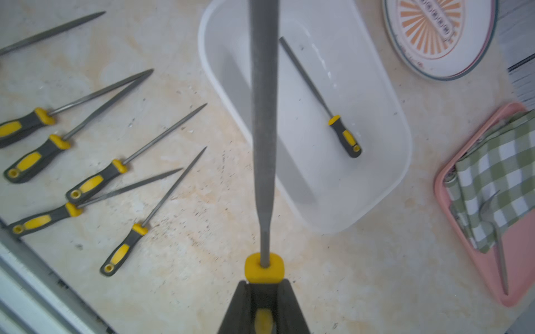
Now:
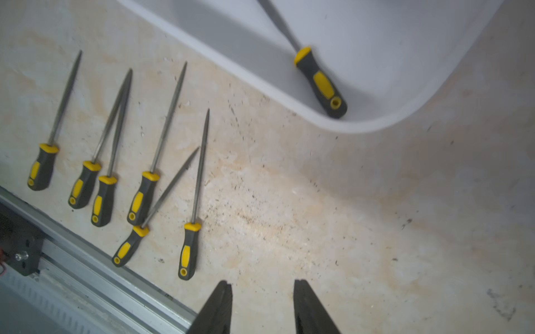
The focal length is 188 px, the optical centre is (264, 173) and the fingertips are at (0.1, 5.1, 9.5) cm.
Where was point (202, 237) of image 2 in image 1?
[143, 240]
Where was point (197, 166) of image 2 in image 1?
[173, 182]
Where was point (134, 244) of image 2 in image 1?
[55, 220]
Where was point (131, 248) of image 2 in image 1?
[48, 222]
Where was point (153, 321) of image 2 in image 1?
[25, 308]
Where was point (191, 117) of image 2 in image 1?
[188, 143]
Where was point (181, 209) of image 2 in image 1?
[134, 209]
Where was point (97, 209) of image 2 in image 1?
[25, 164]
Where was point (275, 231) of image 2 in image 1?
[211, 259]
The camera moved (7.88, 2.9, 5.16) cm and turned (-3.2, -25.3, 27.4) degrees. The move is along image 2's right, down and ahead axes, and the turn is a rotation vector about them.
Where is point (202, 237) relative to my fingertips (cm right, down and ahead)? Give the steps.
Match in image 1: (143, 240)
Lens distortion: small
Corrected for the turn = (143, 240) rotated by (3.2, 25.3, -27.4) degrees = (272, 245)
Disparity in x = 272 - 202 = 70 px
Pixels from centre = 272 - 264 = 8 px
Depth = (focal length * move right - pixels from centre * move ahead) / disparity = (188 * 7.88 - 8 * 5.16) / 70 = (1481.44 - 41.28) / 70 = 1440.16 / 70 = 20.6 cm
Right of the camera ~ -6.8 cm
Down from the camera ~ 6.5 cm
Offset = (right, down, depth) - fingertips = (-6.8, 6.5, 20.6) - (0.1, 5.1, 9.5) = (-6.9, 1.4, 11.1) cm
Would the fingertips close on that exact spot? no
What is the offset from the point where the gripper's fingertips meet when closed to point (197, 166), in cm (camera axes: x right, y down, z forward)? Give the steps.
Match in image 1: (173, 182)
Lens distortion: small
Corrected for the turn = (173, 182) rotated by (3.2, 25.3, -27.4) degrees = (270, 190)
Disparity in x = 270 - 197 = 73 px
Pixels from centre = 270 - 264 = 6 px
Depth = (focal length * move right - pixels from centre * move ahead) / disparity = (188 * 7.88 - 6 * 5.16) / 73 = (1481.44 - 30.96) / 73 = 1450.48 / 73 = 19.9 cm
Right of the camera = (x - centre x) * depth / focal length = (197 - 264) * 19.9 / 188 = -7.1 cm
Down from the camera = (y - centre y) * depth / focal length = (166 - 173) * 19.9 / 188 = -0.7 cm
Offset = (right, down, depth) - fingertips = (-7.1, -0.7, 19.9) - (0.1, 5.1, 9.5) = (-7.2, -5.8, 10.4) cm
Would the fingertips close on that exact spot? no
